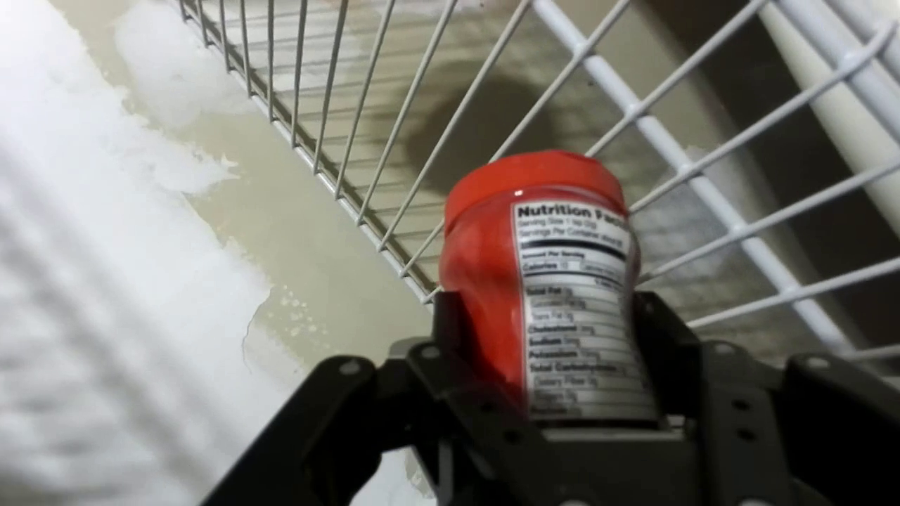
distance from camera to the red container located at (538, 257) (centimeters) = 14.0
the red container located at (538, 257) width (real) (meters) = 0.049
